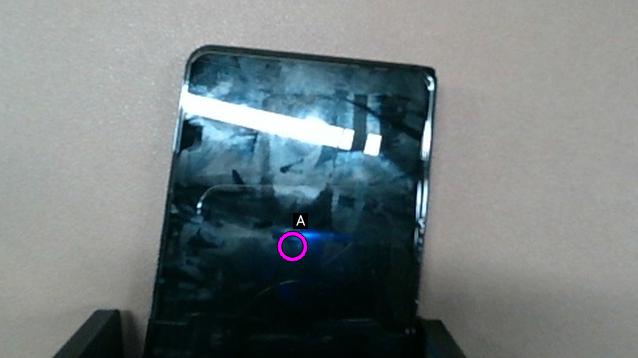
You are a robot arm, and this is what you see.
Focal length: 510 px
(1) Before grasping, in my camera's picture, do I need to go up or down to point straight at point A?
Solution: Up.
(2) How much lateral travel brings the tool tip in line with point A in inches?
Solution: Right: 0.2 inches.
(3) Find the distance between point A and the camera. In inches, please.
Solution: ~5.4 inches.
